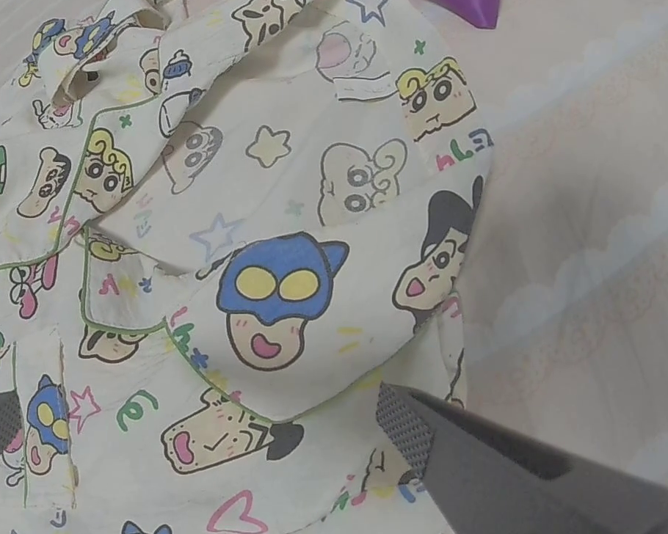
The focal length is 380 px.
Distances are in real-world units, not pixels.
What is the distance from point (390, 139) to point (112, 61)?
0.175m

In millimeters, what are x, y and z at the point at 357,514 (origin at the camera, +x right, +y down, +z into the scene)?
(13, 82, 123)

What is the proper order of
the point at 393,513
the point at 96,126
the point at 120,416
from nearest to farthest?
the point at 393,513, the point at 120,416, the point at 96,126

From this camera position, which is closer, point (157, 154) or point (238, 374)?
point (238, 374)

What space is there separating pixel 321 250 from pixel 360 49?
5.19 inches

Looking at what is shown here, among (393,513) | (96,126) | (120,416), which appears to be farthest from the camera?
(96,126)

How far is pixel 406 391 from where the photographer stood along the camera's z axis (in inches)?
3.83

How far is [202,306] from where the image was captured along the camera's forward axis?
0.139 metres

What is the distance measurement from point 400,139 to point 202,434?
150 mm

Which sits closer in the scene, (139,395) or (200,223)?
(139,395)

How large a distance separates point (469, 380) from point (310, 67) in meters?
0.168

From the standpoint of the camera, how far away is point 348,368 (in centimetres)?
14.0

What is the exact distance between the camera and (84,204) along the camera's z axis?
172mm

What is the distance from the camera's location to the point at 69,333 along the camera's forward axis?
16.0cm

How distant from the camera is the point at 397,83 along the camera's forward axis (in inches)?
6.99

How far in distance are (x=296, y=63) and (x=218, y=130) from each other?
60 mm

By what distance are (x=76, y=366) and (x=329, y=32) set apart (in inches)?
8.90

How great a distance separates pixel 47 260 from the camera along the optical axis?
0.173 meters

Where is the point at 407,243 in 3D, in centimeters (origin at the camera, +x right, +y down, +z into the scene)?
(2.4, -0.7, 13.1)

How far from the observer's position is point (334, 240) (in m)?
0.128

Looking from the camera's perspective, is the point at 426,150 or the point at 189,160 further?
the point at 189,160

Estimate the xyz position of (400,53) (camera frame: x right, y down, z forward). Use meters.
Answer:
(0.039, -0.104, 0.180)

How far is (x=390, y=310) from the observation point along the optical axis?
5.34 inches
